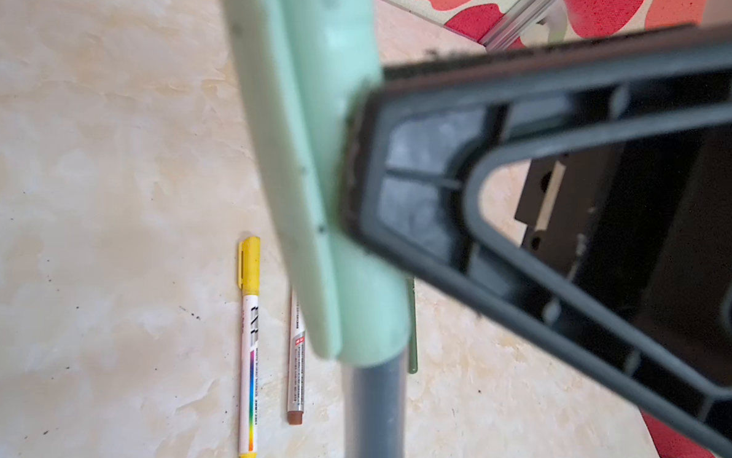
please estimate depth for the spot at pixel column 427, row 9
Answer in cm. Answer: Roughly 68.9 cm from the viewpoint.
Tell which is farther away: the spot at pixel column 95, row 249 or the spot at pixel column 166, row 34. Answer: The spot at pixel column 166, row 34 is deeper.
Tell me the distance from the camera to the spot at pixel column 76, row 156. Answer in cm. Answer: Estimated at 25.9 cm.
what's the real distance the spot at pixel column 181, row 106 to the spot at pixel column 204, row 173
Answer in cm. Answer: roughly 5.4 cm
How far back from the lens is the spot at pixel column 122, row 106 in cm? Answer: I'd say 29.1 cm.
